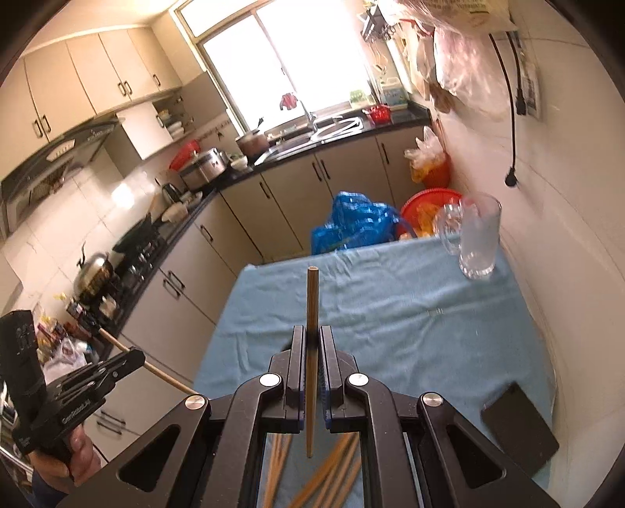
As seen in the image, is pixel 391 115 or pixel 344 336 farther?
pixel 391 115

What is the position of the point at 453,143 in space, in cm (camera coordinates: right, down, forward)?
(63.6, -55.2, 79.9)

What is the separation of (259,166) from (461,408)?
1.531 meters

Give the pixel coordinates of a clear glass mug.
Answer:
[479, 242]

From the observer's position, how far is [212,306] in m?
1.369

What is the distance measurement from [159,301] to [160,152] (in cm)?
129.4

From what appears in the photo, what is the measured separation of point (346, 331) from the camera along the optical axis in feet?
1.458

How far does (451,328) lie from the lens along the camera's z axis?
1.167ft

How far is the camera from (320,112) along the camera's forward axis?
62.76 inches

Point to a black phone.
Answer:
(520, 424)

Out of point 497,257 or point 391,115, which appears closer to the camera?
point 497,257

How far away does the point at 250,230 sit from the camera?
1792mm

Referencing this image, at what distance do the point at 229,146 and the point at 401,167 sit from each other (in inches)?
56.16

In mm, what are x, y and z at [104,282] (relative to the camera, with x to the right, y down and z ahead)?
(-1022, 62, 883)

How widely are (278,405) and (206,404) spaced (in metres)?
0.025

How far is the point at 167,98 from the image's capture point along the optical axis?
1396mm

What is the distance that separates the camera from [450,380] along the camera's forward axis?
0.297 m

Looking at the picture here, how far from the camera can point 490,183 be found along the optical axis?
1.903 feet
